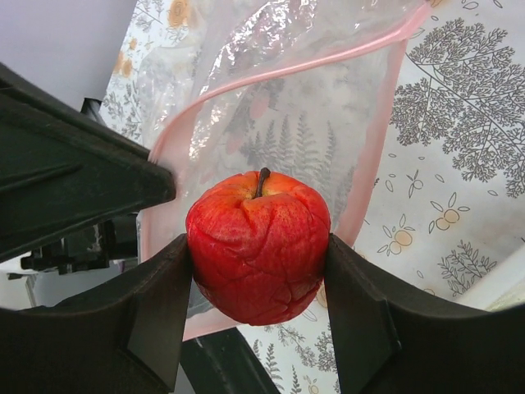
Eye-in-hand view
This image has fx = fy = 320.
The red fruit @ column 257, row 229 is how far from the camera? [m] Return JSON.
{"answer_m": 0.118}
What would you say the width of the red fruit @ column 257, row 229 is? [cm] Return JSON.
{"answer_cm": 5.5}
